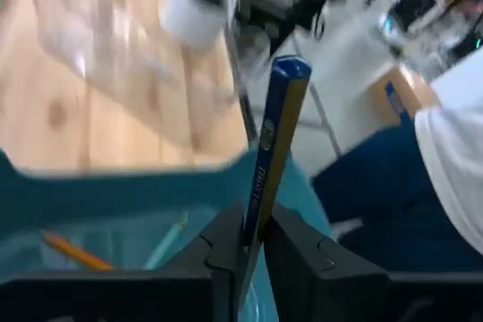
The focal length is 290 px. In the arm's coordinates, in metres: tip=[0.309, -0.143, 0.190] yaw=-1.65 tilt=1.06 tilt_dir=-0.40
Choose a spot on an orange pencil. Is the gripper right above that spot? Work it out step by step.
Orange pencil: pixel (55, 241)
Spot straight below the gripper: (129, 305)
Gap right in the picture ≈ -0.074 m
Gap up in the picture ≈ 0.043 m
Picture right, in the arm's axes = (cos(yaw), sin(yaw)) = (cos(-1.65), sin(-1.65)) = (-0.079, -0.997)
Picture up, in the arm's axes = (-sin(yaw), cos(yaw)) = (0.997, -0.079)
Move = gap right · picture right + gap up · picture up = -0.074 · (-0.079, -0.997) + 0.043 · (0.997, -0.079) = (0.049, 0.070) m
New position = tip + move = (0.309, -0.143) + (0.049, 0.070) = (0.358, -0.073) m
Length of the move = √(0.049² + 0.070²) = 0.085 m
Lined up (within 0.02 m)? 0.085 ≥ 0.02, so no
